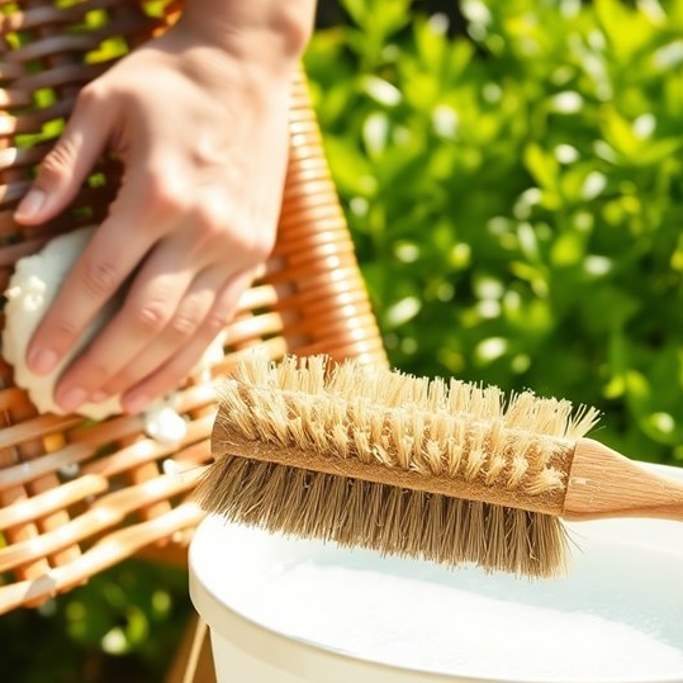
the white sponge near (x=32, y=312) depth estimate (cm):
81.0
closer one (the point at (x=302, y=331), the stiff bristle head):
stiff bristle head
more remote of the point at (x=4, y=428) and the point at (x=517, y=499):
point at (x=4, y=428)
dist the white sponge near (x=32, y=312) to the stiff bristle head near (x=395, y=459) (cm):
21.8
